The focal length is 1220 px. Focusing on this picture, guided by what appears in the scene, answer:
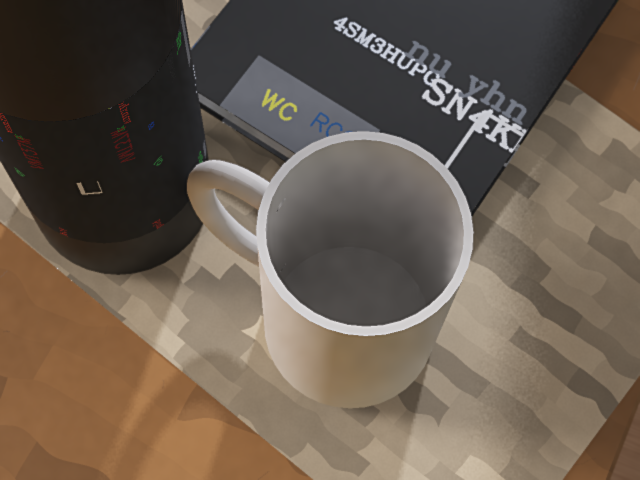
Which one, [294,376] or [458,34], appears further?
[458,34]

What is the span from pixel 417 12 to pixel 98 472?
0.770 ft

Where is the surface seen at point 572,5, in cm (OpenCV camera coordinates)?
(11.0, -10.2, 53.2)

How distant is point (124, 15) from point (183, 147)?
105 millimetres

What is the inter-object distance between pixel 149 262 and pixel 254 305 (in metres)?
0.046

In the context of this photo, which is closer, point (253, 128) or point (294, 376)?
point (294, 376)

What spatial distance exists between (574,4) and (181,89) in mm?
212

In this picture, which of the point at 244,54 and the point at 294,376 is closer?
the point at 294,376

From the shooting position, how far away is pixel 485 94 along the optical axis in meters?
0.517

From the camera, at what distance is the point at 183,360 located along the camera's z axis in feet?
1.619

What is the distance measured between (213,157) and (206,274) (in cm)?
5.3

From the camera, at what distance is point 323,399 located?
481 millimetres

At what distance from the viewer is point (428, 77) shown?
1.705 feet

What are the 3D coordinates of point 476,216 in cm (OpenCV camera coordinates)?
(6.6, -1.0, 51.7)

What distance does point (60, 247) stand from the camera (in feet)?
1.616

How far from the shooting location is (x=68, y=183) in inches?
16.15

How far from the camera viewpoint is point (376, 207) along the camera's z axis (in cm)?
46.0

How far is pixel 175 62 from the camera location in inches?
15.01

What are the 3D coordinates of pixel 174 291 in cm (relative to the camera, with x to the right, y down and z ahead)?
(-6.0, 2.1, 50.3)

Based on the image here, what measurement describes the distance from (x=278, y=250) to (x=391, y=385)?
67mm

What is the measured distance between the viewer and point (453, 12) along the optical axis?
0.530m
